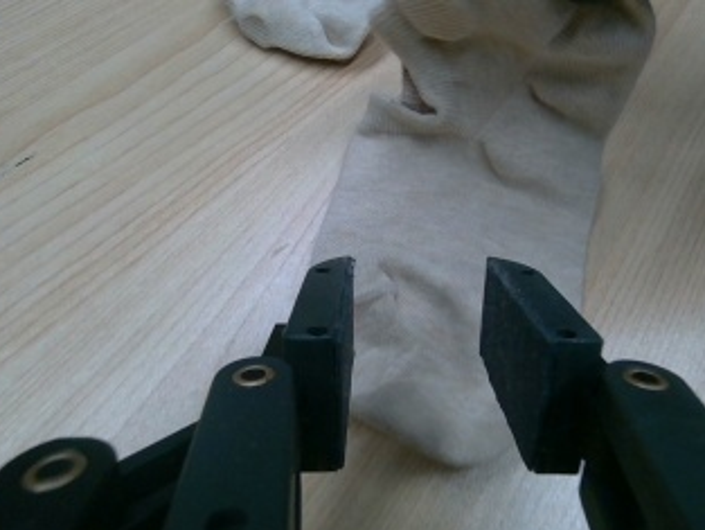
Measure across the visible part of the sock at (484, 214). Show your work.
True span ≈ 8.3 cm
Edges: (341, 175), (585, 243)
Span in the image = √((585 - 341)² + (243 - 175)²) = 253 px
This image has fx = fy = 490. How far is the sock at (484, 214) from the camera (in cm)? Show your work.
Depth = focal length × true span / span in the image = 490 × 8.3 / 253 = 16.1 cm
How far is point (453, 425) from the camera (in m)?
0.112
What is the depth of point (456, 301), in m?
0.134
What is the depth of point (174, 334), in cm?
13.8
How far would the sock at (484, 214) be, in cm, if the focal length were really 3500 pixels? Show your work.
Depth = focal length × true span / span in the image = 3500 × 8.3 / 253 = 114.8 cm
